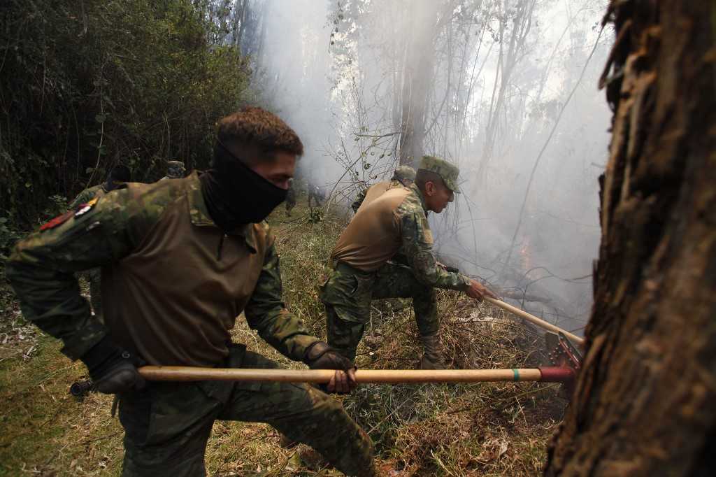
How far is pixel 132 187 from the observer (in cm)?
168

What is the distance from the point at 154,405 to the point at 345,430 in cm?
104

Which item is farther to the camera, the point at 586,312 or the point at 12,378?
the point at 586,312

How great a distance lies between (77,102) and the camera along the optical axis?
20.2 ft

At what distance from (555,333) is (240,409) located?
204cm

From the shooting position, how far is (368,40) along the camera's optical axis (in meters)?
7.91

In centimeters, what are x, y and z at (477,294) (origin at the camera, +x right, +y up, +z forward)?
(107, -49, 330)

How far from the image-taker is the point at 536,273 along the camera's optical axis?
25.9 feet

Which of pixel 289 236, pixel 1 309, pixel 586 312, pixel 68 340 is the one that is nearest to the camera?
pixel 68 340

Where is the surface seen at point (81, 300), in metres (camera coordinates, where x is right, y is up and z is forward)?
(-1.31, -0.29, 1.76)

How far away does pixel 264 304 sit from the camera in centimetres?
220

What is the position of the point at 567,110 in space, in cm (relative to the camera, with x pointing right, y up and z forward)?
(989, 603, 1753)

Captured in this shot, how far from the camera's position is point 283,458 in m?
2.79

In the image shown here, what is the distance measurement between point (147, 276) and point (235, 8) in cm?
2178

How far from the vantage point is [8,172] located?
16.8 ft

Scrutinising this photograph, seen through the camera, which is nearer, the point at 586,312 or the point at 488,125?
the point at 586,312

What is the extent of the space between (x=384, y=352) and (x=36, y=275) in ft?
10.2

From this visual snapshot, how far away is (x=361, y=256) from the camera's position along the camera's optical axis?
10.8ft

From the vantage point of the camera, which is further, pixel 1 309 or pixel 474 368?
pixel 1 309

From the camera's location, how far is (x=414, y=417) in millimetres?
3045

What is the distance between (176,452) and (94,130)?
6.69 meters

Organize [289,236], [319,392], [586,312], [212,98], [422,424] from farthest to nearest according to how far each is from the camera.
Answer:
1. [212,98]
2. [289,236]
3. [586,312]
4. [422,424]
5. [319,392]

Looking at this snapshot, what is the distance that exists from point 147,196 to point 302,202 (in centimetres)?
1377
